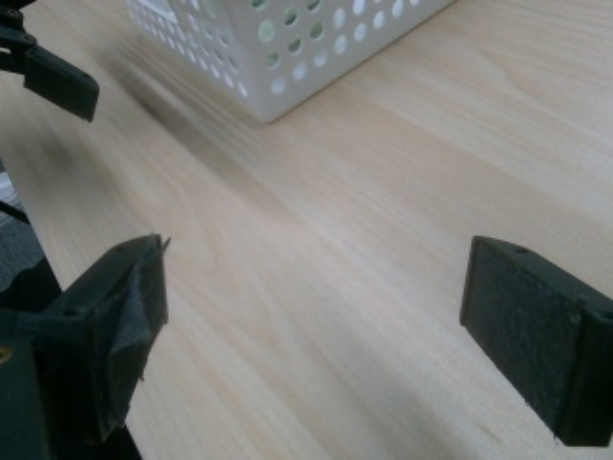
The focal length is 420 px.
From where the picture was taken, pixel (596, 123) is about 20.2 centimeters away.
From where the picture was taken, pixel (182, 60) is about 28.4 centimeters away.
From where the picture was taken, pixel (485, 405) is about 14.1 centimeters away.
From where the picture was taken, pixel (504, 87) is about 22.7 centimeters away.
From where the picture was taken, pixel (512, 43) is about 24.6 centimeters away.
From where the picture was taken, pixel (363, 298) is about 17.0 centimeters away.
